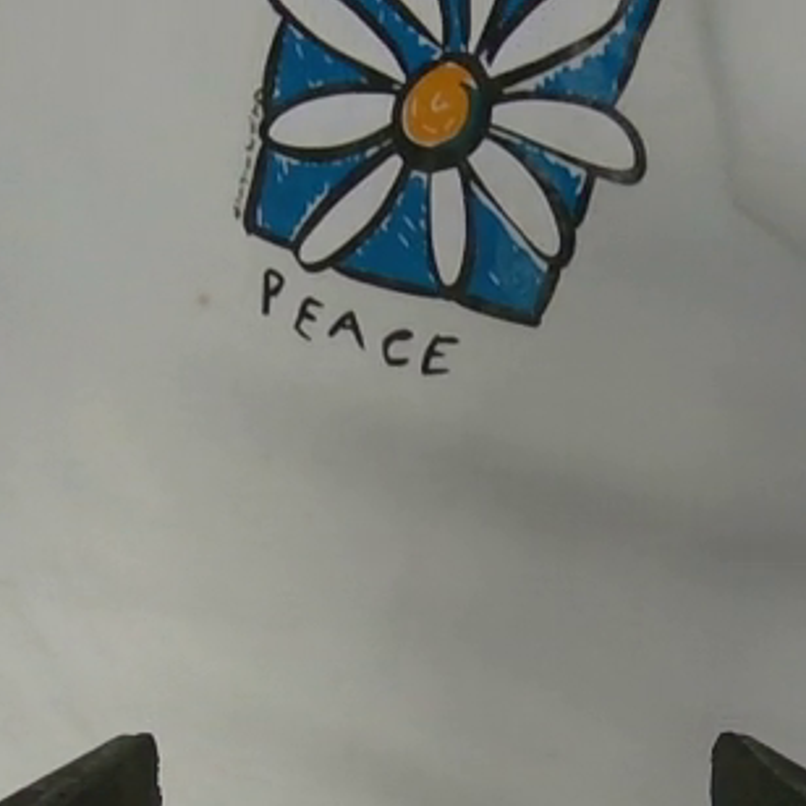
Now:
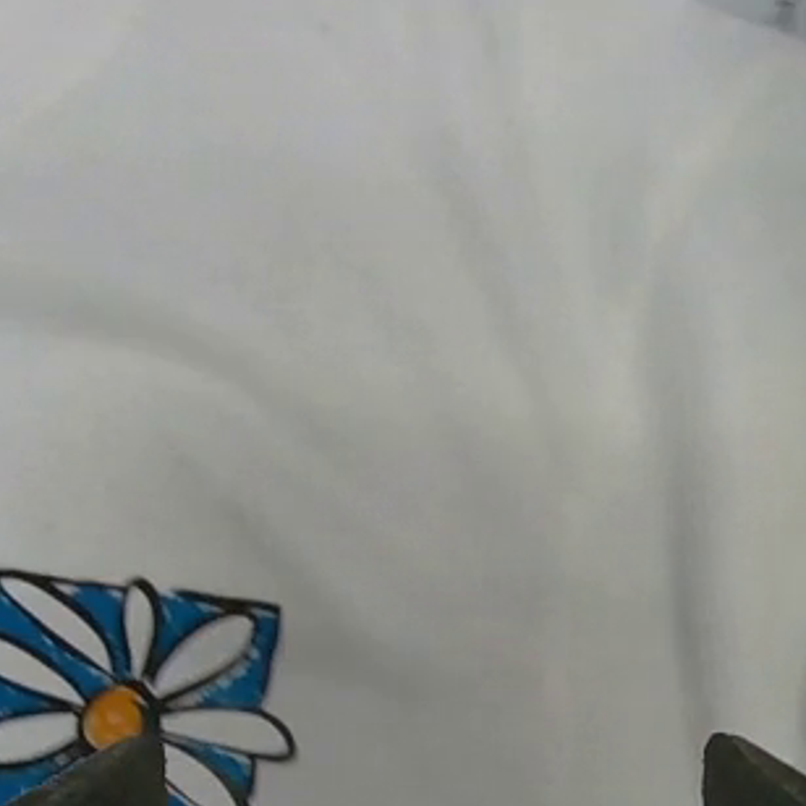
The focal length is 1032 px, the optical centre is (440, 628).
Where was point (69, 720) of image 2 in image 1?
[387, 102]
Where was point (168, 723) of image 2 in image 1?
[498, 114]
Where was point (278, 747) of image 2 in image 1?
[625, 161]
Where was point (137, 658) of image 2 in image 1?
[475, 23]
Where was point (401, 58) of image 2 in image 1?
out of view
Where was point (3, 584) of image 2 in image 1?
out of view
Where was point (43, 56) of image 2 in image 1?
out of view
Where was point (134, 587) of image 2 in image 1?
out of view
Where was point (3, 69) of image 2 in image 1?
out of view
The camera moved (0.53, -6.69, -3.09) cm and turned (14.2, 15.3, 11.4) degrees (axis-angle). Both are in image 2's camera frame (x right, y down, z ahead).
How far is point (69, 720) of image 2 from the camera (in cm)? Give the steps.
Same point in image 1: (387, 102)
Lens distortion: small
Without the rotation = (387, 102) rotated by (-14.2, -15.3, -11.4) degrees = (40, 418)
Shift in y = 418 - 720 = -302 px
Pixels from centre = 418 - 628 = -210 px
Depth = (focal length * move down - pixels from centre * move ahead) / shift = (1032 * (-6.69) - (-210) * (-3.09)) / (-302) = (-6904.08 - 648.9) / (-302) = -7552.98 / (-302) = 25.0 cm
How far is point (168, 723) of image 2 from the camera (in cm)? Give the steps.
Same point in image 1: (498, 114)
Lens distortion: small
Without the rotation = (498, 114) rotated by (-14.2, -15.3, -11.4) degrees = (153, 418)
Shift in y = 418 - 723 = -305 px
Pixels from centre = 418 - 628 = -210 px
Depth = (focal length * move down - pixels from centre * move ahead) / shift = (1032 * (-6.69) - (-210) * (-3.09)) / (-305) = (-6904.08 - 648.9) / (-305) = -7552.98 / (-305) = 24.8 cm
